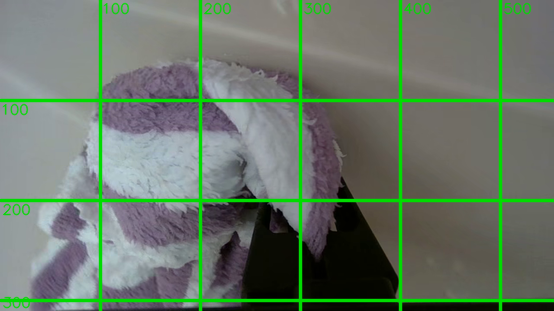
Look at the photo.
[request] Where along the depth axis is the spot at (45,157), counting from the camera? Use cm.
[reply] 21.4 centimetres
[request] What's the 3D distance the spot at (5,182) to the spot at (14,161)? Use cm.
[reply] 1.8 centimetres
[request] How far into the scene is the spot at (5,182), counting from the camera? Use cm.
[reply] 21.5 centimetres
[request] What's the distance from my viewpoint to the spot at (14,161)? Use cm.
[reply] 21.6 centimetres
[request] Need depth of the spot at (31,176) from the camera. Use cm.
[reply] 21.4 centimetres
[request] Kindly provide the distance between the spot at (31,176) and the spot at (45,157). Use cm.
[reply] 1.8 centimetres
